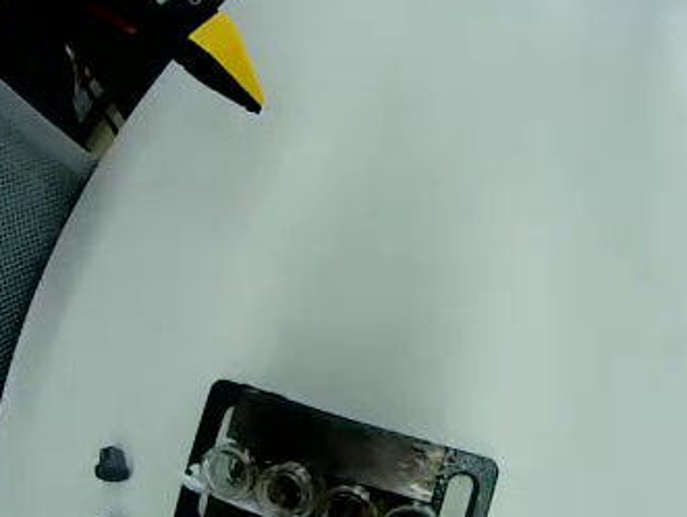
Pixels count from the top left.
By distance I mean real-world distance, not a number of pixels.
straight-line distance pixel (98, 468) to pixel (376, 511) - 14.5 centimeters
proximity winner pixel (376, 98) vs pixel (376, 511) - Pixel (376, 511)
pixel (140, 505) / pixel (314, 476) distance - 11.4 centimeters
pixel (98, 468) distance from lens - 17.8 centimeters
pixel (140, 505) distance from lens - 18.1 centimeters
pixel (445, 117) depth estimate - 26.0 centimeters
